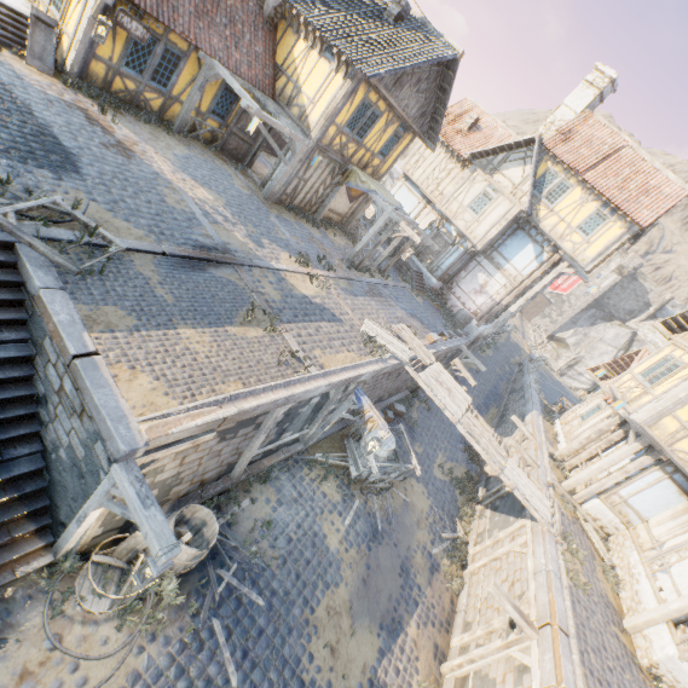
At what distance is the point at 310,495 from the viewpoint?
11396mm

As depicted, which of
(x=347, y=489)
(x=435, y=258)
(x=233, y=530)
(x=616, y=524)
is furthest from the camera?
(x=435, y=258)

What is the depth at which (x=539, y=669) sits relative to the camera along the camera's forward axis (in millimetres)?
8210

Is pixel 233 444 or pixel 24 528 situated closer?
pixel 24 528

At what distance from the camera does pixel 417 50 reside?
14.1m

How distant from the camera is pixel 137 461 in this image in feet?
19.0

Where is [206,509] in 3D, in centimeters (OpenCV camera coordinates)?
(-274, 331, 792)

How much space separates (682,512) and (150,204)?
19.7m

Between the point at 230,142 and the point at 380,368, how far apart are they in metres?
11.4

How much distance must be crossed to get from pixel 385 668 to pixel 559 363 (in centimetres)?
5060

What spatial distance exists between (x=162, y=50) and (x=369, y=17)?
25.6ft

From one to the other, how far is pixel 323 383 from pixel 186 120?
38.1ft

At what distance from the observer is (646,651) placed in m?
10.5

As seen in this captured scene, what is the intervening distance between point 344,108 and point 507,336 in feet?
90.3

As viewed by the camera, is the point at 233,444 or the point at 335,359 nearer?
the point at 233,444

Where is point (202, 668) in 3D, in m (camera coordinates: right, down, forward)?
(-2.51, 5.78, 7.12)

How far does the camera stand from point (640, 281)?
49.5 metres

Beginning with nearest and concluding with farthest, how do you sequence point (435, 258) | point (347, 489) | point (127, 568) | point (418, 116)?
point (127, 568)
point (347, 489)
point (418, 116)
point (435, 258)

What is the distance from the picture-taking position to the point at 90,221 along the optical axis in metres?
7.77

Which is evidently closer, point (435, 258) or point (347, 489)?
point (347, 489)

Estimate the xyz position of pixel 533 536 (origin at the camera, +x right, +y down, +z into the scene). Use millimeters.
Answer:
(5970, 6012, 11991)

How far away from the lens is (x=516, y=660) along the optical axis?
8975mm

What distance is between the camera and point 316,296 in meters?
12.8
